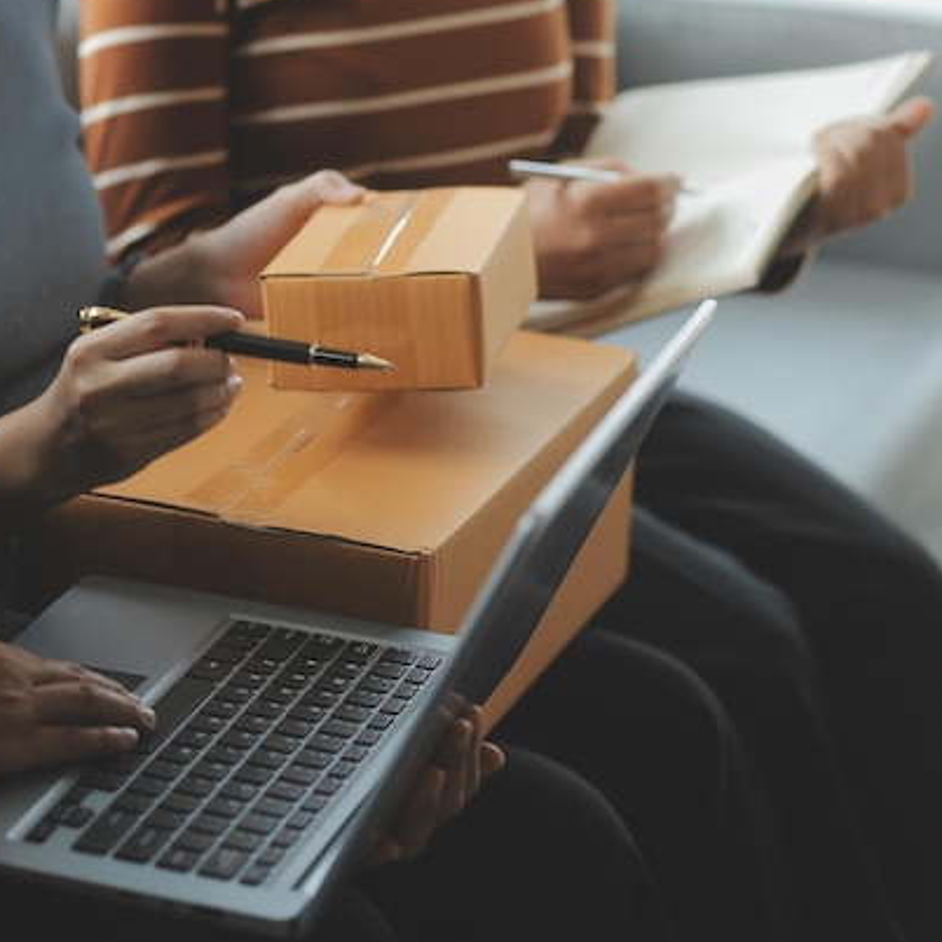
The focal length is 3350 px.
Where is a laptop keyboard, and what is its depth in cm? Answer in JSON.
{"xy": [242, 751], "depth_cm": 140.6}
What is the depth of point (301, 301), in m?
1.593
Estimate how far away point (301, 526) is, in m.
1.531
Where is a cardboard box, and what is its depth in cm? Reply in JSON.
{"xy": [359, 500], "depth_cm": 156.2}
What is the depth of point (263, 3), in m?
1.892
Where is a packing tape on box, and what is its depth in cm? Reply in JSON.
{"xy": [289, 453], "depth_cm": 161.1}
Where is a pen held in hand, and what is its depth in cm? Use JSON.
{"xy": [256, 345], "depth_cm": 148.6}
